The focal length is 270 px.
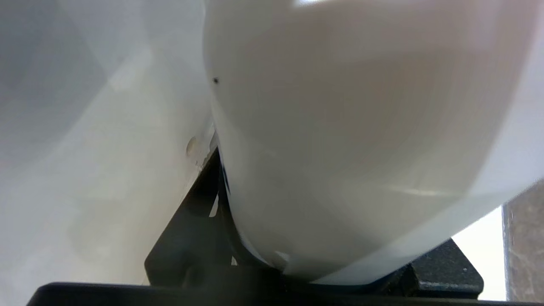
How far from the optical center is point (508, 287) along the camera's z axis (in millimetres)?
262

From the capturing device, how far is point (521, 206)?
0.279 m

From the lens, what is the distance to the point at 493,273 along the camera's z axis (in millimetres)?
268

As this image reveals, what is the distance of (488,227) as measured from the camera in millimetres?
286
